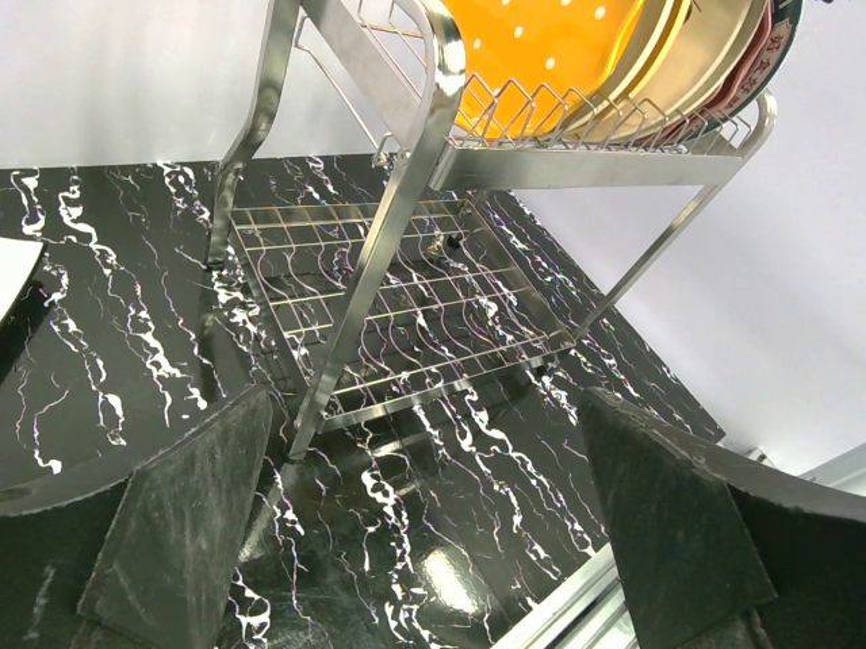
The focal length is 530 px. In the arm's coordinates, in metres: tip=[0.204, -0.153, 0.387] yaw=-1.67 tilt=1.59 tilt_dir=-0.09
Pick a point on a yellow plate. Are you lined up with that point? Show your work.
Yellow plate: at (531, 47)
Going straight down, the gripper lands: below the image
Offset right in the image ≈ 0.071 m
Offset up in the image ≈ 0.322 m
Image right, in the arm's axes = (cos(yaw), sin(yaw)) = (cos(-1.67), sin(-1.67)) = (-0.099, -0.995)
Image up, in the arm's axes = (-sin(yaw), cos(yaw)) = (0.995, -0.099)
Move = offset right · image right + offset up · image up = 0.071 · (-0.099, -0.995) + 0.322 · (0.995, -0.099) = (0.313, -0.103) m
Goal = tip + move = (0.204, -0.153) + (0.313, -0.103) = (0.517, -0.256) m
Length of the move = √(0.313² + (-0.103)²) = 0.330 m
Lined up (within 0.02 m)? 0.330 ≥ 0.02, so no
